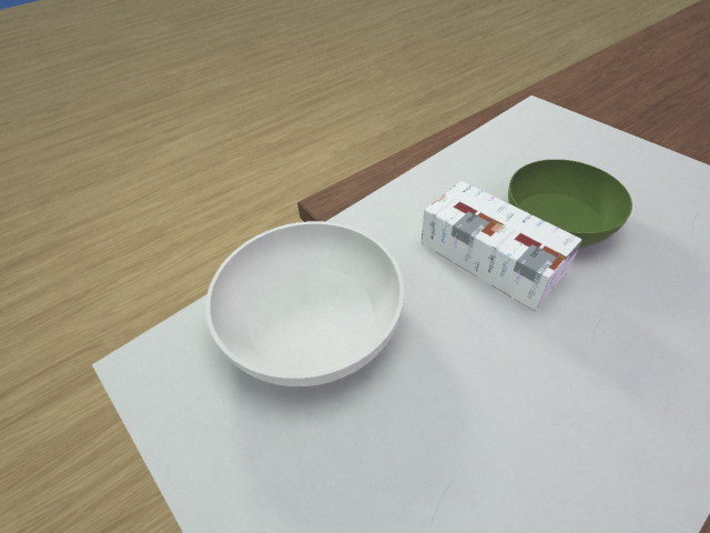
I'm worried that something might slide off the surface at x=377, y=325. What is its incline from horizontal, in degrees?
36
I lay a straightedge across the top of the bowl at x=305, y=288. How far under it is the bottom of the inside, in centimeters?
4.0
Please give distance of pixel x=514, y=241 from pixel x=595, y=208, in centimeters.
16.0
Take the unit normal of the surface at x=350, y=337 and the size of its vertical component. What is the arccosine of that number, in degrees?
0
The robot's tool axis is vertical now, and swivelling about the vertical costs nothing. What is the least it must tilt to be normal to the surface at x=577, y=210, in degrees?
0
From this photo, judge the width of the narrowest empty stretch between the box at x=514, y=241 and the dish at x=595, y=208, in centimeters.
0.5
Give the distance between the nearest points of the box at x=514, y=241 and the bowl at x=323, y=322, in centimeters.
6.3
